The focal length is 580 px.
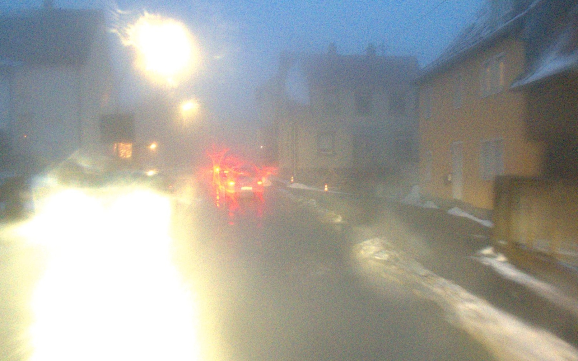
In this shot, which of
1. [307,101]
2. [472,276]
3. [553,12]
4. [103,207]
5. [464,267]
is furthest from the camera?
[307,101]

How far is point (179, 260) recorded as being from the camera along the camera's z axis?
10235mm

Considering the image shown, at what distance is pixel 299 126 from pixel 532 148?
2368 cm

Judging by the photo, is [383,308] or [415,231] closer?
[383,308]

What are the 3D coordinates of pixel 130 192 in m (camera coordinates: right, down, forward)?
(-3.27, 0.23, 12.13)

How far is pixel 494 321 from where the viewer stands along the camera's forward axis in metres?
6.16

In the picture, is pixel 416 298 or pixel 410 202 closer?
pixel 416 298

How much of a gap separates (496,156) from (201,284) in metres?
14.2

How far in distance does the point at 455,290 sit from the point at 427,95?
71.7 feet

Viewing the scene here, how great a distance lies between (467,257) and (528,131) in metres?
7.87

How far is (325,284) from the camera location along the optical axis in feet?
27.0

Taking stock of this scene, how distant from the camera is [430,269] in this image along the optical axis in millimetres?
9469

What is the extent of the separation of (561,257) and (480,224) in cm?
1125

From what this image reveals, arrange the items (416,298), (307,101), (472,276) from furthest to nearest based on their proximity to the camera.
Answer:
1. (307,101)
2. (472,276)
3. (416,298)

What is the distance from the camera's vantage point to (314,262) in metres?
10.1

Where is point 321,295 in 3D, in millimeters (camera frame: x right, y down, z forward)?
(416, 1416, 7462)

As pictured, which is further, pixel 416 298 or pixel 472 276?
pixel 472 276

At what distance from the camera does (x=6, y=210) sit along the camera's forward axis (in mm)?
15358

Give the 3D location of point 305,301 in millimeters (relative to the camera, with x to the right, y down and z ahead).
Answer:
(208, 1415, 7102)

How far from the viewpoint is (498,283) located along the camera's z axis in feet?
27.6

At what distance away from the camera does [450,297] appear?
23.9 ft

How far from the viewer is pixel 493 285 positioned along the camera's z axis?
8225 mm

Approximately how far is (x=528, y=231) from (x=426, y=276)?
7.05 ft
